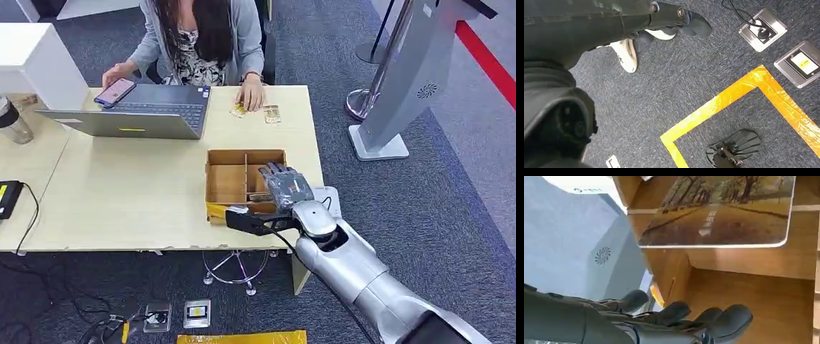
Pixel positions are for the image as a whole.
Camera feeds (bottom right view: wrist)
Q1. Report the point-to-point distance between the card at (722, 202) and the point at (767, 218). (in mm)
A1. About 22 millimetres.

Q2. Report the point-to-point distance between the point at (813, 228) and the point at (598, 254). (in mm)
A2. About 1183 millimetres.

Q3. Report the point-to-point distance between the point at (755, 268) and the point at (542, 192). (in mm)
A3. About 2064 millimetres.

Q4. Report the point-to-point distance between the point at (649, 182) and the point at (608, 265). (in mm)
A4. About 1077 millimetres.

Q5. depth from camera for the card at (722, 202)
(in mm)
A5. About 108 millimetres.

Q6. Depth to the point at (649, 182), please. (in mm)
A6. About 158 millimetres.

